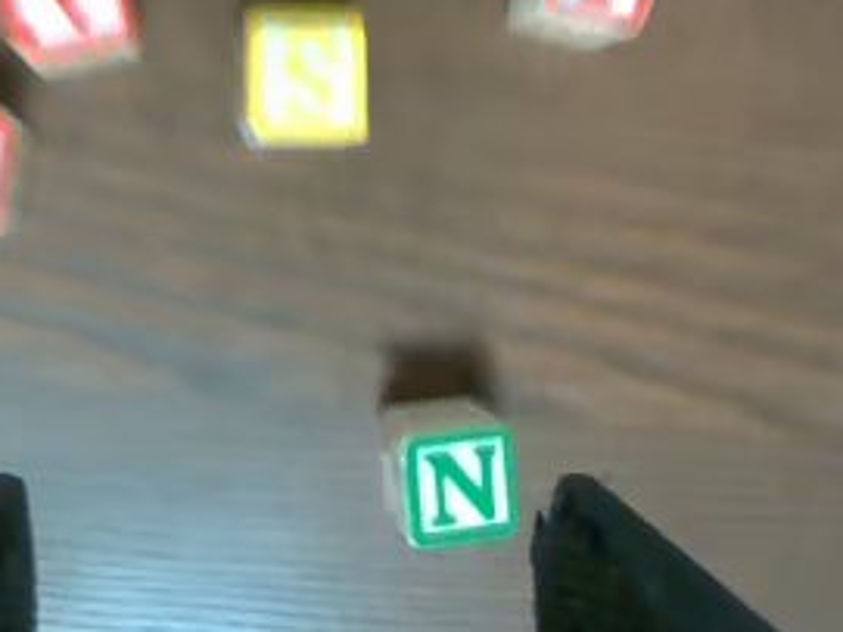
Query: Am I right that the yellow block near <309, 35> is wider than 2 in?
Result: nope
Query: Tell me how far into the scene the yellow block near <309, 35> sits, measured from the camera. No need to be exact. Use a full sentence.
Result: Relative to the camera, the yellow block near <309, 35> sits at a depth of 10 in.
